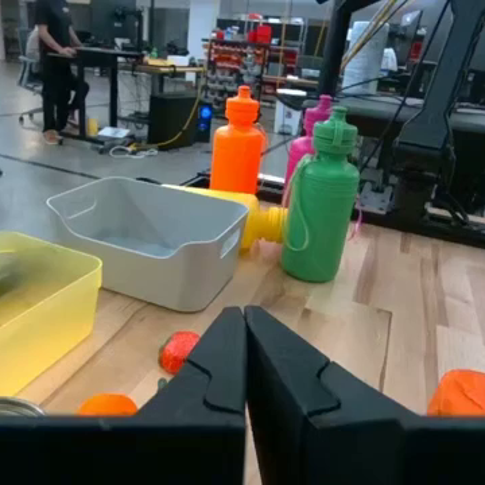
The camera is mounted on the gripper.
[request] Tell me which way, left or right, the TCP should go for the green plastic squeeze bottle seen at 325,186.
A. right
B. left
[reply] A
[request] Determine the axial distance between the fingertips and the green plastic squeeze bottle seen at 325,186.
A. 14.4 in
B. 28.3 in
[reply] A
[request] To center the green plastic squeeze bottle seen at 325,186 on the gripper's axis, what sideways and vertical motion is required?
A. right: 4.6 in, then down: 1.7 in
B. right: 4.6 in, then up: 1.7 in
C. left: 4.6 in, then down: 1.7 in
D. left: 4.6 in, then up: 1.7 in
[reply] A
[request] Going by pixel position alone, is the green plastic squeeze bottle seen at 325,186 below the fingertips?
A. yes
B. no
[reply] B
